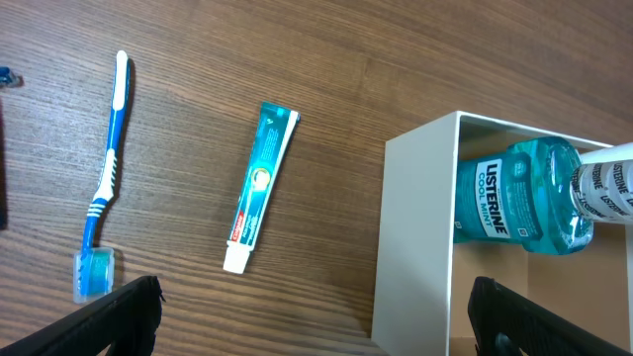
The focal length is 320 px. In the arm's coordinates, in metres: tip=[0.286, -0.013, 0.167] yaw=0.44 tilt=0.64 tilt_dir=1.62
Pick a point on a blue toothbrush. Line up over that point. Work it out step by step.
Blue toothbrush: pixel (93, 277)
Spot straight below the gripper: (256, 246)
Offset right in the picture ≈ -0.114 m
Offset up in the picture ≈ -0.018 m
Picture right, in the arm's axes = (cos(yaw), sin(yaw)) = (cos(0.44), sin(0.44)) = (0.905, 0.426)
Picture up, in the arm's axes = (-sin(yaw), cos(yaw)) = (-0.426, 0.905)
Move = offset right × picture right + offset up × picture up = -0.114 × (0.905, 0.426) + (-0.018) × (-0.426, 0.905) = (-0.096, -0.065) m
Goal = tip + move = (0.286, -0.013) + (-0.096, -0.065) = (0.190, -0.078) m
Distance to move = √((-0.096)² + (-0.065)²) = 0.116 m
Lined up before the move (within 0.02 m)? 0.116 ≥ 0.02, so no
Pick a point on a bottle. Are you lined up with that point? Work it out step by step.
Bottle: pixel (532, 198)
Spot straight below the gripper: (256, 246)
Offset right in the picture ≈ 0.157 m
Offset up in the picture ≈ 0.036 m
Picture right, in the arm's axes = (cos(yaw), sin(yaw)) = (cos(0.44), sin(0.44)) = (0.905, 0.426)
Picture up, in the arm's axes = (-sin(yaw), cos(yaw)) = (-0.426, 0.905)
Move = offset right × picture right + offset up × picture up = 0.157 × (0.905, 0.426) + 0.036 × (-0.426, 0.905) = (0.127, 0.099) m
Goal = tip + move = (0.286, -0.013) + (0.127, 0.099) = (0.413, 0.086) m
Distance to move = √(0.127² + 0.099²) = 0.161 m
Lined up (within 0.02 m)? 0.161 ≥ 0.02, so no
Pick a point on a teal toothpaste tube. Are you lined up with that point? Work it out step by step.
Teal toothpaste tube: pixel (278, 118)
Spot straight below the gripper: (256, 246)
Offset right in the picture ≈ 0.014 m
Offset up in the picture ≈ 0.109 m
Picture right, in the arm's axes = (cos(yaw), sin(yaw)) = (cos(0.44), sin(0.44)) = (0.905, 0.426)
Picture up, in the arm's axes = (-sin(yaw), cos(yaw)) = (-0.426, 0.905)
Move = offset right × picture right + offset up × picture up = 0.014 × (0.905, 0.426) + 0.109 × (-0.426, 0.905) = (-0.034, 0.105) m
Goal = tip + move = (0.286, -0.013) + (-0.034, 0.105) = (0.252, 0.092) m
Distance to move = √((-0.034)² + 0.105²) = 0.110 m
Lined up (within 0.02 m)? 0.110 ≥ 0.02, so no
